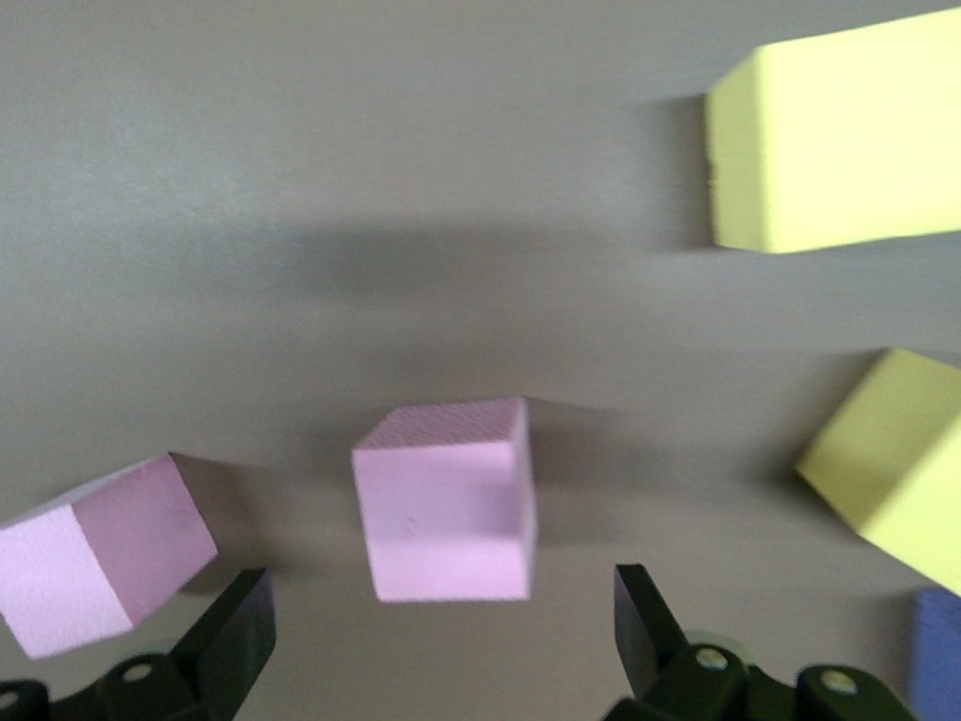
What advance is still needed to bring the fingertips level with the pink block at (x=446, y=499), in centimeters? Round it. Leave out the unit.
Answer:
4
